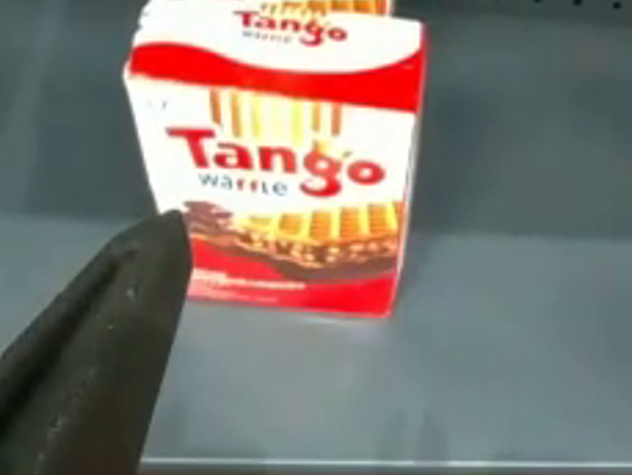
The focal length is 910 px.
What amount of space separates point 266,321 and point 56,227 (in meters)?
0.12

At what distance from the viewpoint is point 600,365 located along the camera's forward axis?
1.377ft

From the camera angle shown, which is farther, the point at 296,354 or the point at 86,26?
the point at 86,26

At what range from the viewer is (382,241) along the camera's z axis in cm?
38.3

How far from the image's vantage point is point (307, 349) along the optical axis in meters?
0.43

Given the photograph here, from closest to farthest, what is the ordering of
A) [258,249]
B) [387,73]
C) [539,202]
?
1. [387,73]
2. [258,249]
3. [539,202]

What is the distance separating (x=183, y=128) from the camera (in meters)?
0.34

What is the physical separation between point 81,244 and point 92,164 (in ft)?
0.17

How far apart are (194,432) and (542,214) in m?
0.21

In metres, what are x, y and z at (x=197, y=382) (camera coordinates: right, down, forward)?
(-0.051, 0.065, 0.416)

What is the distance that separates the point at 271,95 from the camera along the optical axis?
322mm

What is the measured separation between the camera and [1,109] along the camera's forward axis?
0.52 meters

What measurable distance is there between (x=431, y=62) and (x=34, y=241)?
0.25 metres

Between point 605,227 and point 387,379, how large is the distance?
6.04 inches

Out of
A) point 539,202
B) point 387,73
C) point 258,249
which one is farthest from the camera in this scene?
point 539,202

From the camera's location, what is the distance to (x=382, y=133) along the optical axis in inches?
12.95

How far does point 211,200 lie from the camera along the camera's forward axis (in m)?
0.38

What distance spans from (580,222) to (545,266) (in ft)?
0.13

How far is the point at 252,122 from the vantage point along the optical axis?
33.4 cm

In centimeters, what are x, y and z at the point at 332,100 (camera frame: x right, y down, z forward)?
(0.6, -4.7, 32.0)

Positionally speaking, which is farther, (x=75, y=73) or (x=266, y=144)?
(x=75, y=73)

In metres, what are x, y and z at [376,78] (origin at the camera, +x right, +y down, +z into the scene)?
(0.022, -0.056, 0.326)

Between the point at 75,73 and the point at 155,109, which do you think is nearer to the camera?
the point at 155,109
